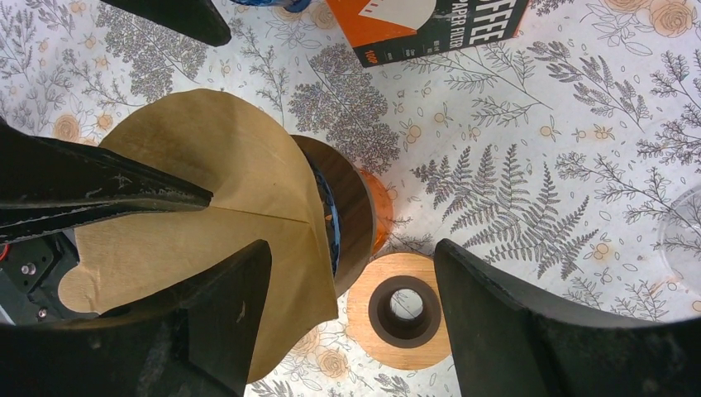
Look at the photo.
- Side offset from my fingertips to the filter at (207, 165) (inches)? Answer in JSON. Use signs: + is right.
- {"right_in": -2.3}
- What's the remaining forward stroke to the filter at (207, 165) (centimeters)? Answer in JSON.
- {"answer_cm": 2.1}
